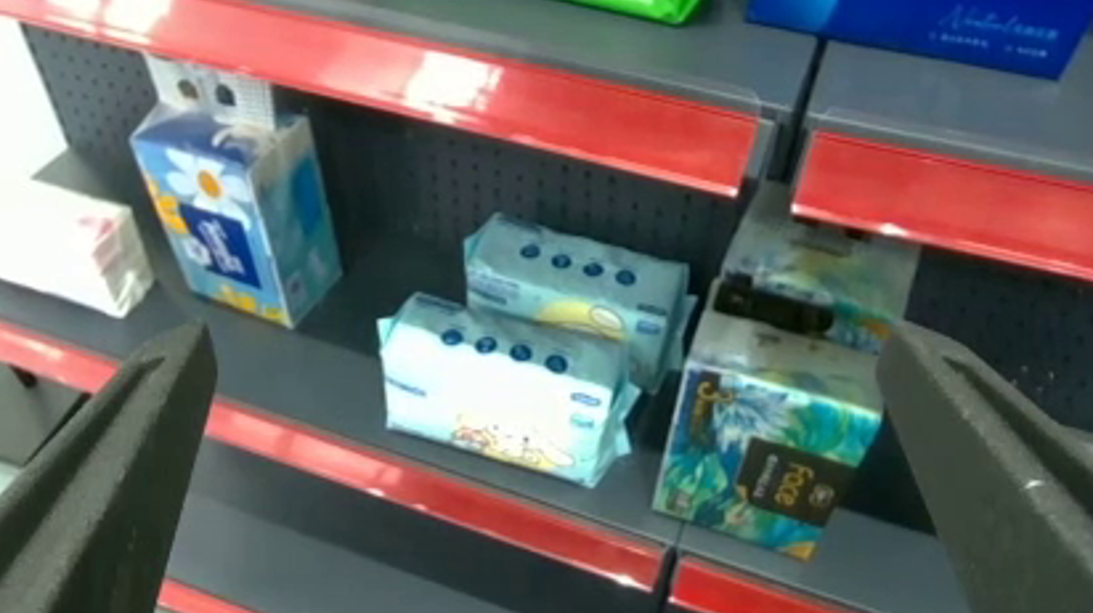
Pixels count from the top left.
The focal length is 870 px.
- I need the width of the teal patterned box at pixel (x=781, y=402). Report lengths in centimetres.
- I'd put it at 12.6 centimetres.
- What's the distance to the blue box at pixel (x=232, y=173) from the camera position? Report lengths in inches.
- It's roughly 28.7 inches from the lens.
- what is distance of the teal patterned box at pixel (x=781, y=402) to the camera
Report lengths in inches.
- It's roughly 22.7 inches from the lens.
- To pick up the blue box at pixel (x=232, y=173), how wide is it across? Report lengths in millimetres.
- I'd estimate 154 millimetres.
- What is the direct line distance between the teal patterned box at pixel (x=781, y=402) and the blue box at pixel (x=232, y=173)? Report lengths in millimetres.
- Looks like 476 millimetres.
